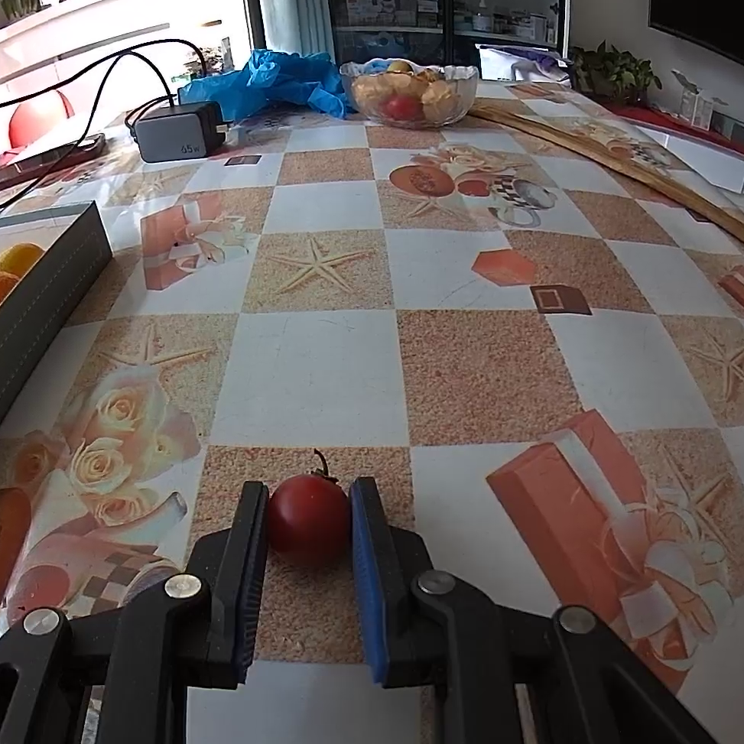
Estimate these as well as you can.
Toward the blue plastic bag near column 294, row 79, the small red tomato near column 307, row 510 must move in the image in this vertical direction: up.
In terms of distance from the viewer, the small red tomato near column 307, row 510 is, compared with the blue plastic bag near column 294, row 79, closer.
